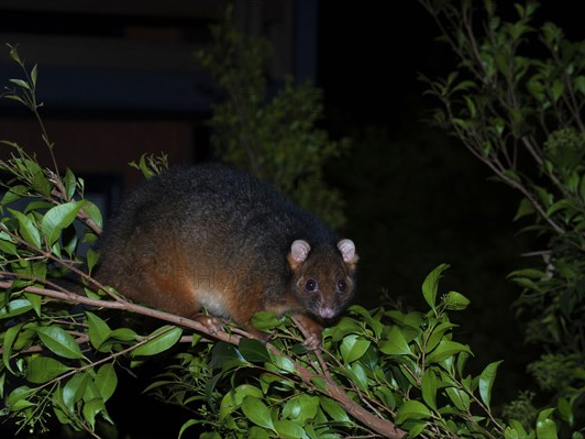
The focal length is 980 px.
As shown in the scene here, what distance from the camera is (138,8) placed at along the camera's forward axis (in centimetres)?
683

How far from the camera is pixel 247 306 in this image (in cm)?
363

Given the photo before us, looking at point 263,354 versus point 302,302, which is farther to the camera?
point 302,302

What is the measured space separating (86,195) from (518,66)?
11.4 feet

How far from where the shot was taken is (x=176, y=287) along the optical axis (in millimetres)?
3458

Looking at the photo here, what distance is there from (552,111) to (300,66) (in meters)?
3.13

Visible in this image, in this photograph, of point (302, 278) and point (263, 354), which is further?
point (302, 278)

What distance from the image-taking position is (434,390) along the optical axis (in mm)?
2225

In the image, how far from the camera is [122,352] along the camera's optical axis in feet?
7.43

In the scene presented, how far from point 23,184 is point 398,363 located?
1.15m

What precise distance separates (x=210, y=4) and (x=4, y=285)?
5214mm

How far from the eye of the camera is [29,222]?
215 cm

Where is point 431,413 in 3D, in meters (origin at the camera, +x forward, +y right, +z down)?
(2.23, 0.31, 0.44)

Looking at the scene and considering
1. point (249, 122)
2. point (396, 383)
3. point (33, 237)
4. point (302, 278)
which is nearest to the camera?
point (33, 237)

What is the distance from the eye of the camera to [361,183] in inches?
465

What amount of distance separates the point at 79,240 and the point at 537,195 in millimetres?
1818

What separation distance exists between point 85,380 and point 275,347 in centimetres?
51

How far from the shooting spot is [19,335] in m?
2.31

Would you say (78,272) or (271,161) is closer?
(78,272)

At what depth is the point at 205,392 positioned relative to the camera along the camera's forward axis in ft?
7.98

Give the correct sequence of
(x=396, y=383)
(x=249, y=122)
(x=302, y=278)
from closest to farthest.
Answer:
1. (x=396, y=383)
2. (x=302, y=278)
3. (x=249, y=122)

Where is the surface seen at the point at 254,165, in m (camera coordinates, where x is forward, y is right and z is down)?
(6.44, -0.25, -0.35)

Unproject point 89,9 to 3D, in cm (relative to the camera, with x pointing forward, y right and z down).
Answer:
(680, -140, -145)
